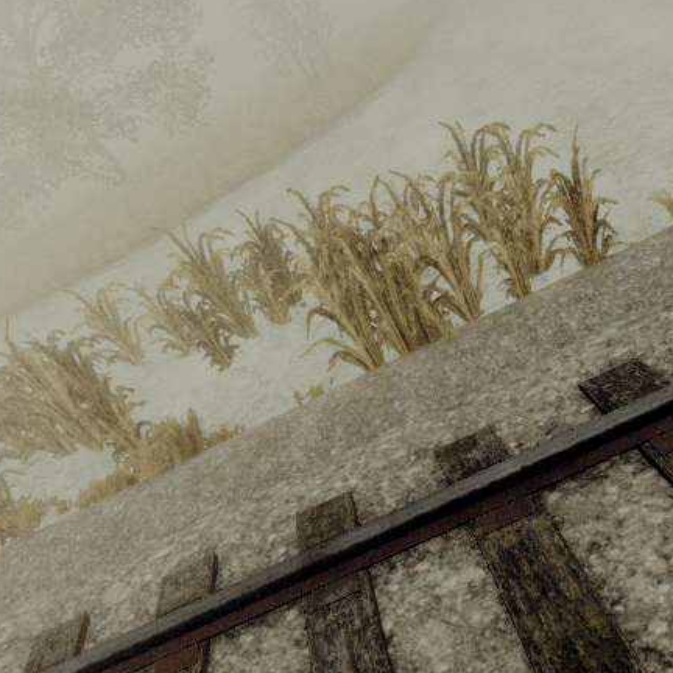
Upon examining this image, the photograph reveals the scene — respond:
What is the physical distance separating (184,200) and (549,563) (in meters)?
15.8

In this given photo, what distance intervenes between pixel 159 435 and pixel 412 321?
2.67 m

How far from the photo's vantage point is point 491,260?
6.48 meters

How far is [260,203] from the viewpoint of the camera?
13.3 metres

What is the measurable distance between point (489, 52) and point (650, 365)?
52.0 ft

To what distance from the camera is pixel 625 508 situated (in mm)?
2410

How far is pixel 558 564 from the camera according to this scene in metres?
2.30

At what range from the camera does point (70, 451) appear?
7.04 metres

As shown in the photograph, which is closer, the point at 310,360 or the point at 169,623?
the point at 169,623

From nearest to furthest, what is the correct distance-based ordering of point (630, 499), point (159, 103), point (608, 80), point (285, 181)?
point (630, 499), point (608, 80), point (285, 181), point (159, 103)

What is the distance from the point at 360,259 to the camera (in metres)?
4.81

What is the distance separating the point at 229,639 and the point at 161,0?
69.2 feet

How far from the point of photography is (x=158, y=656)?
9.40ft

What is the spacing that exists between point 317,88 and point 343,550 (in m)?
23.0

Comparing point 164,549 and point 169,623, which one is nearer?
point 169,623

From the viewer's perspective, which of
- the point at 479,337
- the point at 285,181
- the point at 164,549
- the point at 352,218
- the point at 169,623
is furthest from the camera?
the point at 285,181

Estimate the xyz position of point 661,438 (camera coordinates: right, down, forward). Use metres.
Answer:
(1.69, 0.53, 2.53)

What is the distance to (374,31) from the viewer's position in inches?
1141

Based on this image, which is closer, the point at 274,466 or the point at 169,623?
the point at 169,623

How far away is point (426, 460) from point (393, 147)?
10.5 metres

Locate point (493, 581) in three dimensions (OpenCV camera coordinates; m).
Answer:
(0.77, 1.21, 2.42)

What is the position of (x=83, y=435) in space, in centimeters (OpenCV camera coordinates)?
(-317, 124, 637)
